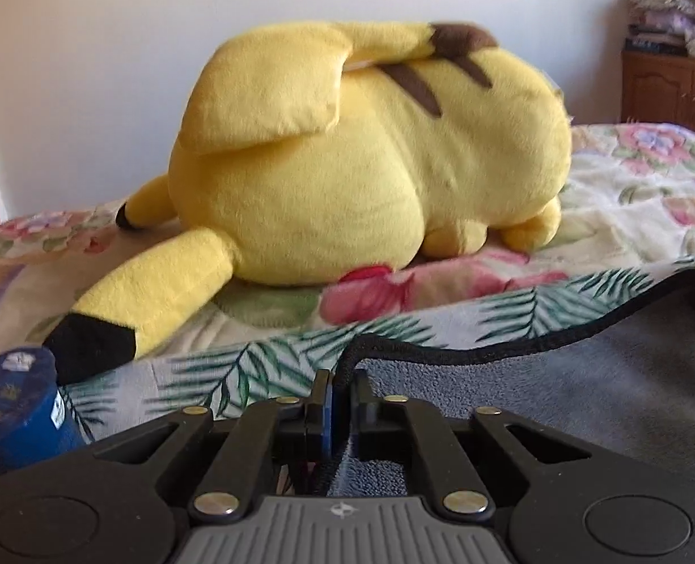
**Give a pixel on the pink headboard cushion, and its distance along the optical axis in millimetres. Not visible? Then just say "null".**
null

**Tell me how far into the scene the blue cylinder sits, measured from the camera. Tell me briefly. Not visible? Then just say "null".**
The depth is 123 millimeters.

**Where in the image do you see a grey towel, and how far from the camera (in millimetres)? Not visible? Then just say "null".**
[624, 377], 187 millimeters

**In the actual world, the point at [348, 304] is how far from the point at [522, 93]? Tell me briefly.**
approx 245 millimeters

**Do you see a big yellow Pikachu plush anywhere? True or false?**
true

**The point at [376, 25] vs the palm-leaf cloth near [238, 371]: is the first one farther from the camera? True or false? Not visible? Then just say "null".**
true

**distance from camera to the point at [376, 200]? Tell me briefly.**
320 millimeters from the camera.

